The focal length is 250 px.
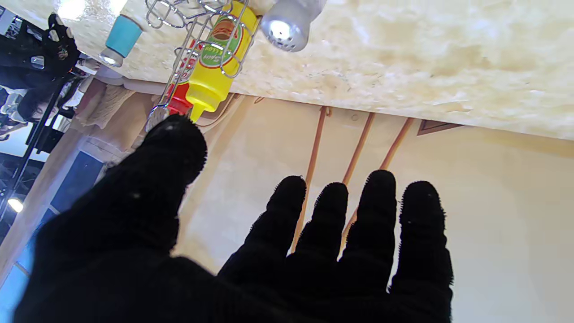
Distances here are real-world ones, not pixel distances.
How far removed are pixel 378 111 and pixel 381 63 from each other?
0.14m

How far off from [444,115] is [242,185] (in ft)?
1.26

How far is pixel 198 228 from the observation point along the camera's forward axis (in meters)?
0.52

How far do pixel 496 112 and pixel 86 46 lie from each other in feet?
3.27

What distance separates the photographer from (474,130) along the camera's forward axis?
371mm

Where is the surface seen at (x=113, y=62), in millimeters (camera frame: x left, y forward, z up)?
(317, 450, 191)

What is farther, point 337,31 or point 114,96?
point 114,96

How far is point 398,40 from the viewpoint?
26.1 centimetres

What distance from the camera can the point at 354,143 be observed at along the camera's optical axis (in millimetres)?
470

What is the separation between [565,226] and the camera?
0.30 metres

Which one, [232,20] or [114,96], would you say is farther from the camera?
[114,96]

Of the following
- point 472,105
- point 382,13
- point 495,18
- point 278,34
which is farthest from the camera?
point 472,105

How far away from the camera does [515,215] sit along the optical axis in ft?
1.05

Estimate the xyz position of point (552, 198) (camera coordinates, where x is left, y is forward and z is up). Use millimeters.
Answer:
(-344, 307, -42)

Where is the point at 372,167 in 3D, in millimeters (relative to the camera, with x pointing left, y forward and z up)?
(-157, 437, -4)

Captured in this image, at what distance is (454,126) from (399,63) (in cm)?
16.7

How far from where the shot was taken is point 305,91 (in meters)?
0.47

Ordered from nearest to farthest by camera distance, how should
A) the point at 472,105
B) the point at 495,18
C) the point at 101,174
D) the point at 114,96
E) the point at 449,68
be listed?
the point at 495,18
the point at 449,68
the point at 472,105
the point at 101,174
the point at 114,96

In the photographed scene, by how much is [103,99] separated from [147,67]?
37.1cm

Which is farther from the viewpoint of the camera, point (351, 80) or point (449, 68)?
point (351, 80)

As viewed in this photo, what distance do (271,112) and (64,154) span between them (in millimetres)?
849

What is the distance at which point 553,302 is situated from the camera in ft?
0.92

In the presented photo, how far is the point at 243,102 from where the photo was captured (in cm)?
61.2
